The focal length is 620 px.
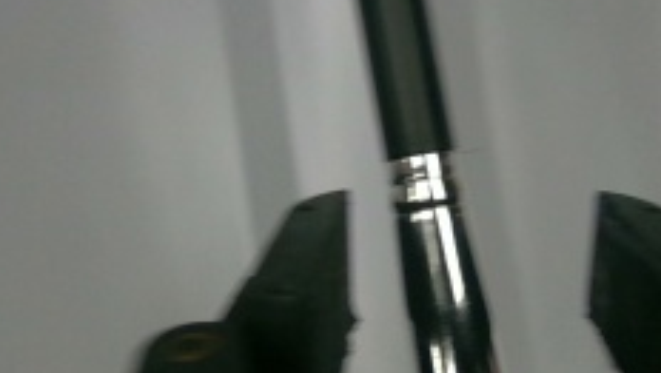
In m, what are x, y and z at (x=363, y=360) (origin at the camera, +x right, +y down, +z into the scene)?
(0.009, 0.047, 0.167)

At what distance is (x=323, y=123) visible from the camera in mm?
167

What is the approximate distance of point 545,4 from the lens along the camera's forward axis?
0.164m

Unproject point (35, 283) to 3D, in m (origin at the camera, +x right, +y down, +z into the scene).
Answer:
(-0.074, 0.025, 0.170)

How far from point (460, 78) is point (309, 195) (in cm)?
5.1

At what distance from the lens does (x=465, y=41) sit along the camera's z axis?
0.165 meters

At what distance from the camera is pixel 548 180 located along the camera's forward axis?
0.540 ft

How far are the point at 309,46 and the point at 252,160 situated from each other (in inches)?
1.32

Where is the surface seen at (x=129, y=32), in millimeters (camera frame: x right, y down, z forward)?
(-50, -39, 168)

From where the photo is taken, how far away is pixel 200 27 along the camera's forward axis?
167mm

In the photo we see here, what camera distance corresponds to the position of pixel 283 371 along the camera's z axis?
75 mm

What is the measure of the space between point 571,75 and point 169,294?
0.123m

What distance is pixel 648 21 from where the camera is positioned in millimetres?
163

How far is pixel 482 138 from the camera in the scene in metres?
0.165

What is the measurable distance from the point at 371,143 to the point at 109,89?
0.068m

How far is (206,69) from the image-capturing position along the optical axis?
0.167 metres

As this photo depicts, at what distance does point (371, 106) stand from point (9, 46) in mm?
92

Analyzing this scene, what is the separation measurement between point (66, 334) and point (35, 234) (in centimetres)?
2.7
